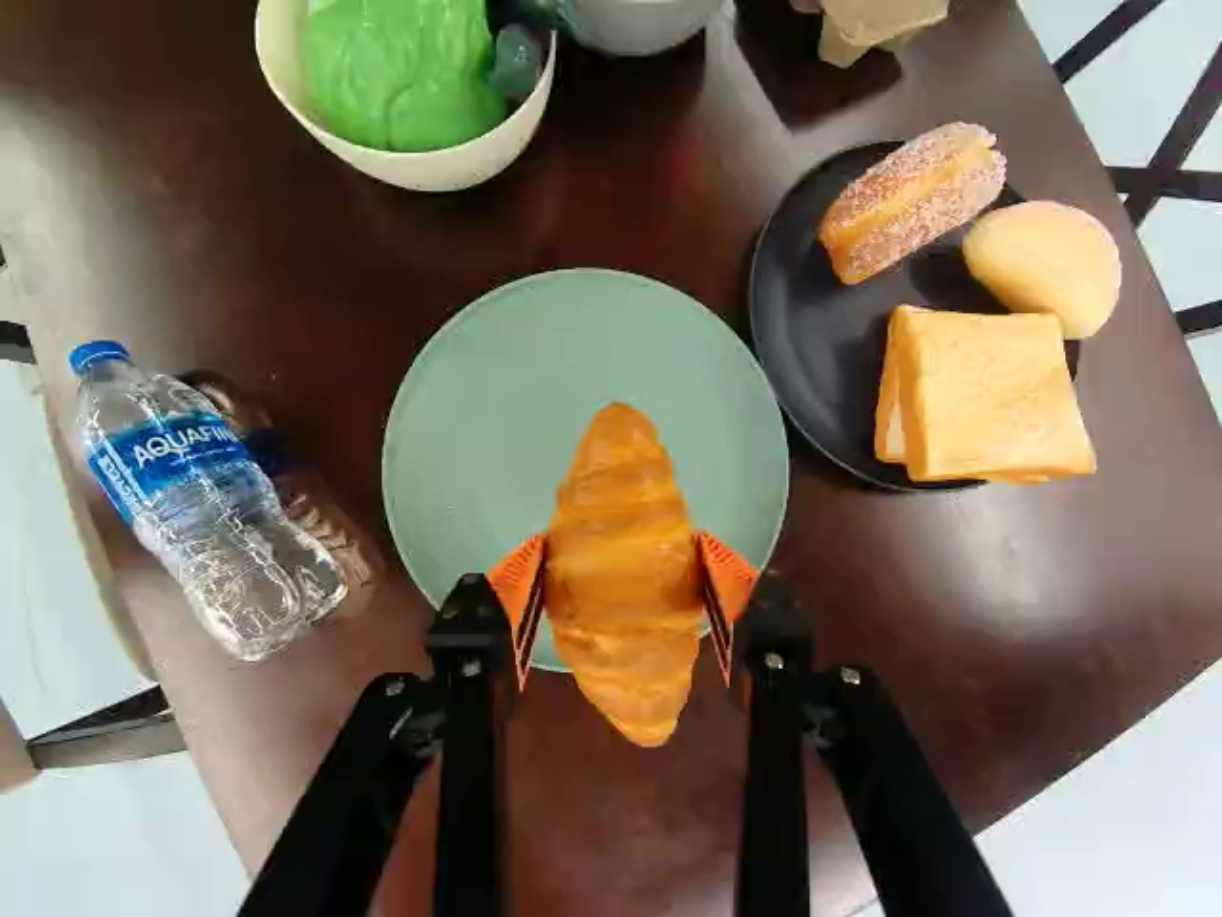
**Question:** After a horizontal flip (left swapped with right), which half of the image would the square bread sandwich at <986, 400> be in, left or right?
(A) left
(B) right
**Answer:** (A)

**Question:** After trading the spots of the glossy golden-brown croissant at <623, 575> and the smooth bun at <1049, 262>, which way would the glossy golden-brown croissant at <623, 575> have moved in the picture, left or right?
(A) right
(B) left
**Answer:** (A)

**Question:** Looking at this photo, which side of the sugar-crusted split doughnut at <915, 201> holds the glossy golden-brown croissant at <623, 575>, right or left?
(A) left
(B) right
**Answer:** (A)

